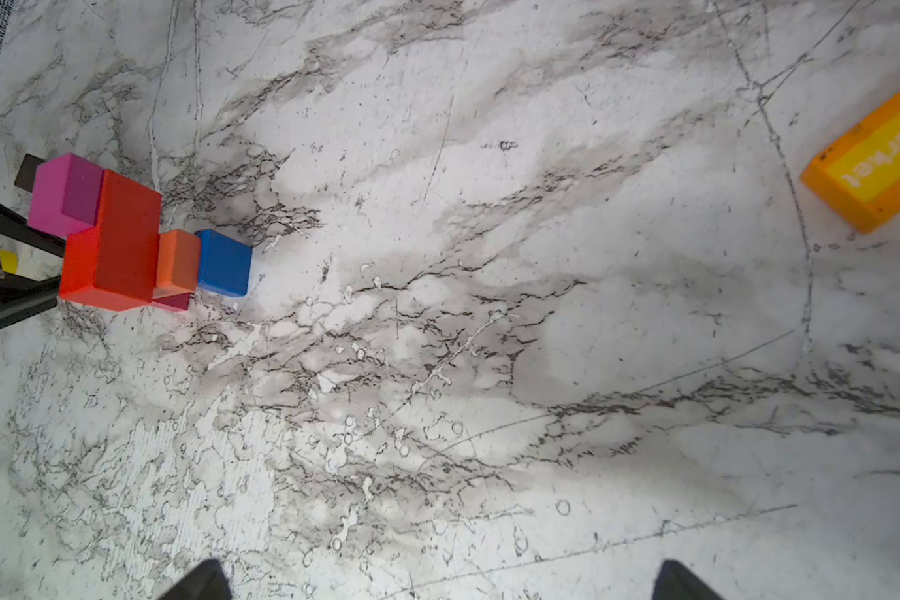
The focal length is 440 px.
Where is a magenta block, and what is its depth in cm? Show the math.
Location: (66, 180)
Endpoints: (33, 190), (98, 200)
Apparent size = √((98 - 33)² + (200 - 190)²) = 66 px
True size ≈ 3.3 cm
Depth = focal length × true size / apparent size = 440 × 3.3 / 66 = 22.0 cm
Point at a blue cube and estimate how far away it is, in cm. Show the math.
Location: (223, 253)
Endpoints: (199, 263), (250, 263)
Apparent size = 250 - 199 = 51 px
True size ≈ 2.8 cm
Depth = focal length × true size / apparent size = 440 × 2.8 / 51 = 24.2 cm
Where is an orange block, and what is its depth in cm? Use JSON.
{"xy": [179, 245], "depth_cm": 23.7}
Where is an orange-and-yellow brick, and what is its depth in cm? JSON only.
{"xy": [893, 150], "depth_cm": 13.7}
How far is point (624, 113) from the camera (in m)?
0.189
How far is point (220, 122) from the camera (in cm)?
30.9
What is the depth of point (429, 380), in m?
0.208
